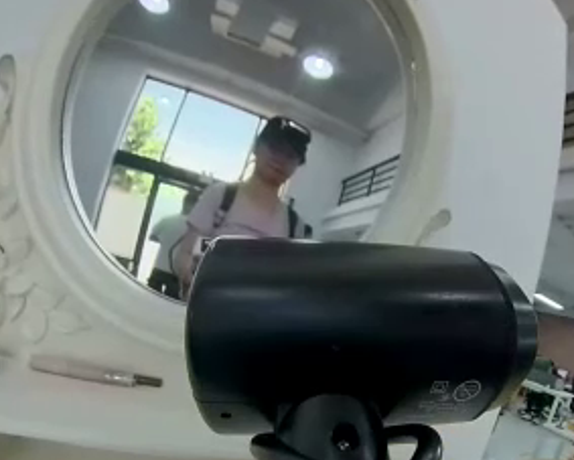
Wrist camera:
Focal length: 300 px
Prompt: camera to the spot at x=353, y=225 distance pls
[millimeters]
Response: Approximately 430 millimeters.

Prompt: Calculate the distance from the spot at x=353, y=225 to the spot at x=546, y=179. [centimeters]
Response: It comes to 54.5 centimeters.

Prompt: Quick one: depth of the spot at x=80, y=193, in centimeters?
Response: The camera is 34.3 centimeters from the spot at x=80, y=193.

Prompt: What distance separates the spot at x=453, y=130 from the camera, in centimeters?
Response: 47.9 centimeters or so.

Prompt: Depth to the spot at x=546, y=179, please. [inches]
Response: I'd say 23.2 inches.

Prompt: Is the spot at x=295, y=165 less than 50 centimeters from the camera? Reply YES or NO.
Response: YES

